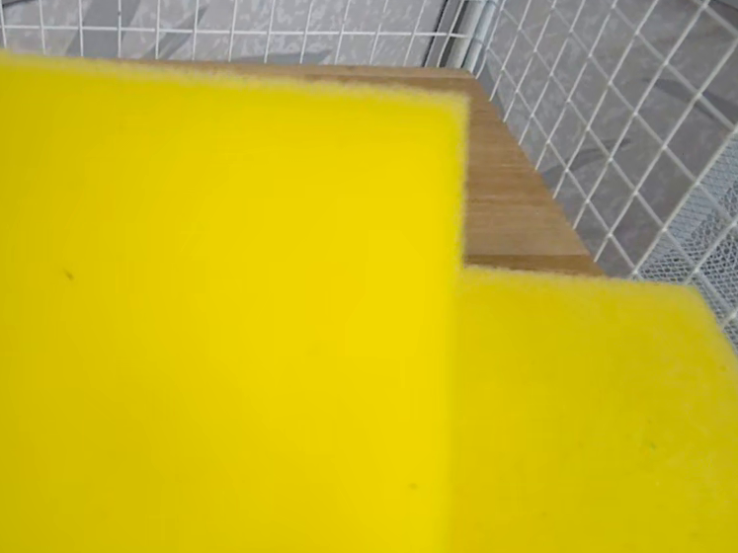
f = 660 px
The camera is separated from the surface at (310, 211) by 3.0 in.
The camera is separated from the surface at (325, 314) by 3.0 in.
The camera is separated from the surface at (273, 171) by 3.0 in.
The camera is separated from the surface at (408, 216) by 3.2 in.
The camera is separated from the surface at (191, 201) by 2.9 in.
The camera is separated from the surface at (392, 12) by 25.6 in.
